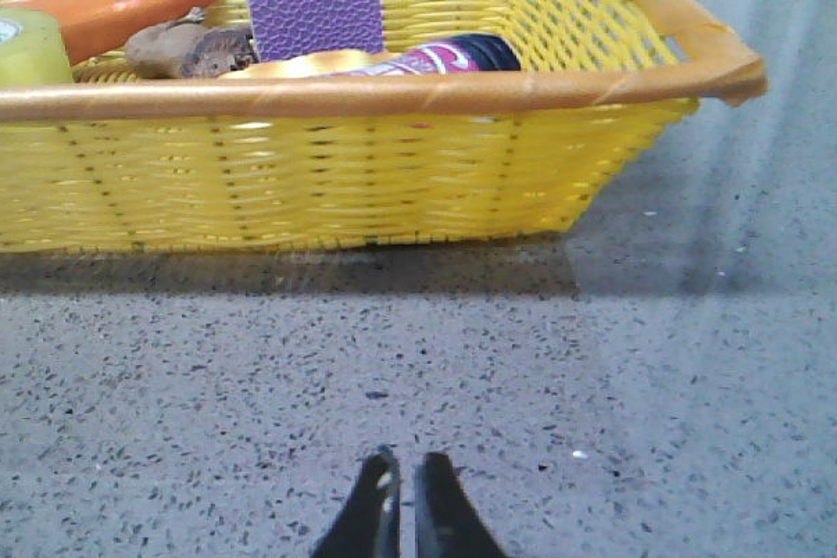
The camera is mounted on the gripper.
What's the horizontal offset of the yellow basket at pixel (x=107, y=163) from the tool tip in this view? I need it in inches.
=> Roughly 3 in to the left for the yellow basket at pixel (x=107, y=163).
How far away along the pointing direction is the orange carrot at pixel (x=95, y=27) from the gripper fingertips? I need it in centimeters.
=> That'd be 31 cm.
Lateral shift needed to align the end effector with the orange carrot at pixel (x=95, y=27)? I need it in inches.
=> 6 in to the left, approximately.
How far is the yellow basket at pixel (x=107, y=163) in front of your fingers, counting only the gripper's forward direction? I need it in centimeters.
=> Close to 10 cm.
